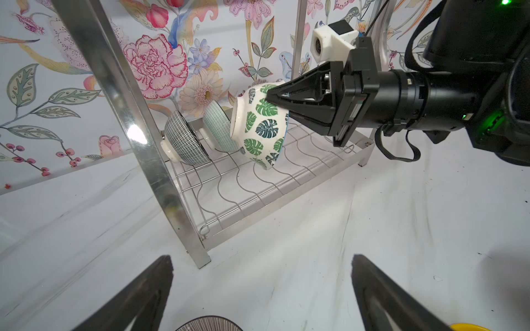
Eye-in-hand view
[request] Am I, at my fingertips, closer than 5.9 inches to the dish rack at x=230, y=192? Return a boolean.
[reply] False
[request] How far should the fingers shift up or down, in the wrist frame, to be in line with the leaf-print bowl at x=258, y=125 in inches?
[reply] Up by 0.9 inches
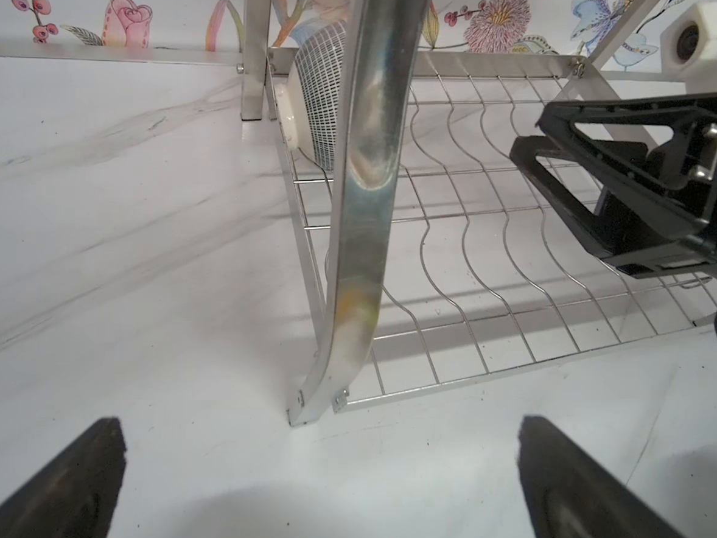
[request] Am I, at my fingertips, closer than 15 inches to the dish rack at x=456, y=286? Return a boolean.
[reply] True
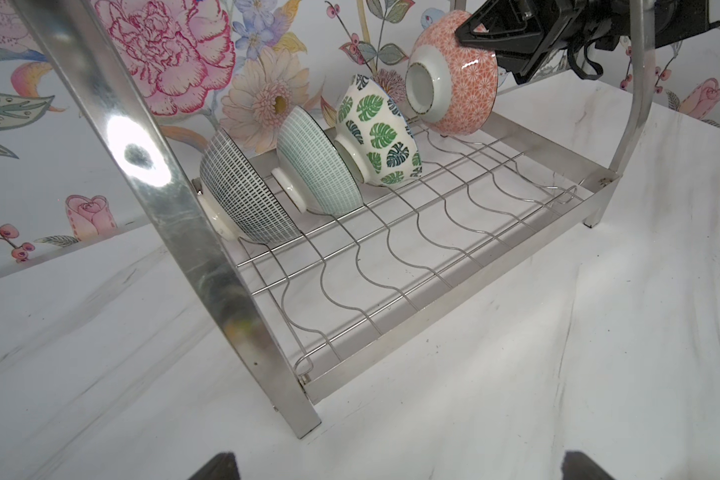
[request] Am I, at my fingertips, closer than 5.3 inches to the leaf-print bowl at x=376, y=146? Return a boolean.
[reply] False
